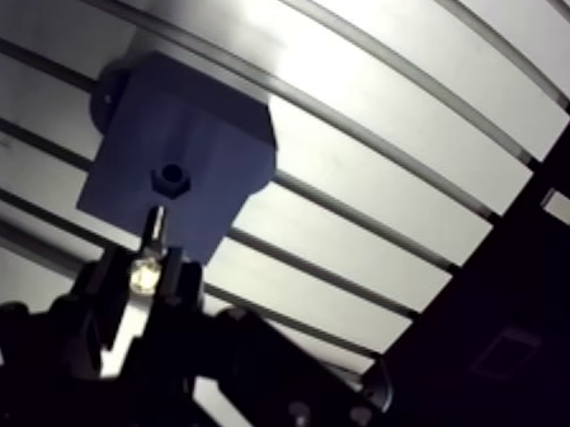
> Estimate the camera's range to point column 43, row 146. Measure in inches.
11.2 in
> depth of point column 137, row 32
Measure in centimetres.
25.3 cm
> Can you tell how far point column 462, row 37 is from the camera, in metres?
0.270 m
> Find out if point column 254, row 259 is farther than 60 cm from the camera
no
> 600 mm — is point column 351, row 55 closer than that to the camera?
yes
